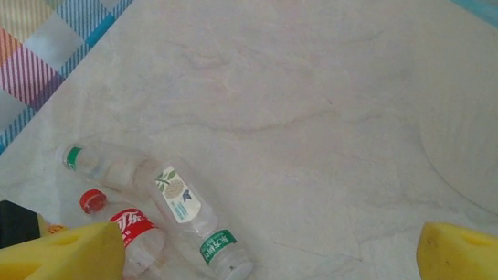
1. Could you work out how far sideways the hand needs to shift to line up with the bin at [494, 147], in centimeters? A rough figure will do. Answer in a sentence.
Seen from the wrist camera, the bin at [494, 147] is offset from the fingertips by 16 cm to the right.
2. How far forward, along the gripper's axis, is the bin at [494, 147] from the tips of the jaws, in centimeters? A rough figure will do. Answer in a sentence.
Ignoring sideways offset, the bin at [494, 147] is ahead of the fingertips along the gripper's axis by 14 cm.
